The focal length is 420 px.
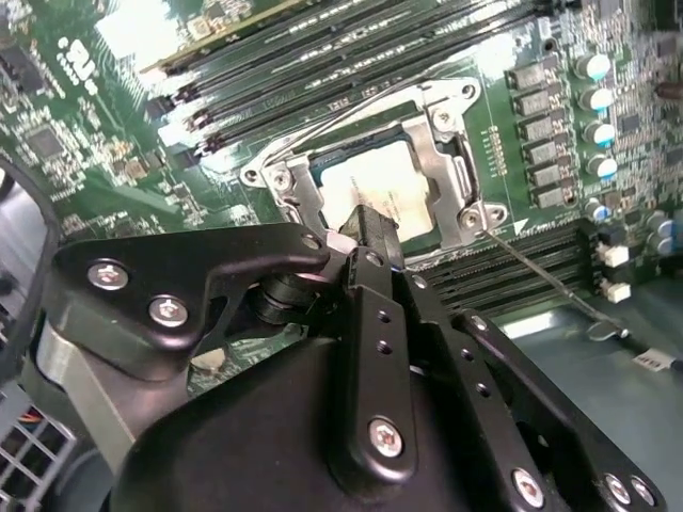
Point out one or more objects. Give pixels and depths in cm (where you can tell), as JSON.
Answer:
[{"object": "cpu", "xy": [376, 190], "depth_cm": 17.8}, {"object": "thin wire lever", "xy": [534, 269]}]

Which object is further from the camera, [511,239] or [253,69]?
[511,239]

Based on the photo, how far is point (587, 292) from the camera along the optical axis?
20.9cm

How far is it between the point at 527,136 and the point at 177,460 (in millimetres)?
167

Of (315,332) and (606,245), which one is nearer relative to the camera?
(315,332)

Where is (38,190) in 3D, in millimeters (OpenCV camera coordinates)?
(-128, -27, 178)

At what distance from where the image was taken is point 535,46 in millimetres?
159

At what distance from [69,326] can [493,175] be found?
0.167 m

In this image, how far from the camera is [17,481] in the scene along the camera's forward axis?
205 millimetres

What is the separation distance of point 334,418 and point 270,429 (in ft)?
0.035

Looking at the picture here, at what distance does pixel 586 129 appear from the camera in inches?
6.77

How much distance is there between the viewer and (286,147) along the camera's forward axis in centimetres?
17.6

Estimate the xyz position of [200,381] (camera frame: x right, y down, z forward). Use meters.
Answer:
(-0.081, 0.074, 0.242)

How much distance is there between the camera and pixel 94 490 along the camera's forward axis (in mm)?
236

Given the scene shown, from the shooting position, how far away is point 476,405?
3.07 inches

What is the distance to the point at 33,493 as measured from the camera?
21.0 centimetres

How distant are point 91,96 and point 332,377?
6.24 inches

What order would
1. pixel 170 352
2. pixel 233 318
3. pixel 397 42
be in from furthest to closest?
1. pixel 397 42
2. pixel 233 318
3. pixel 170 352
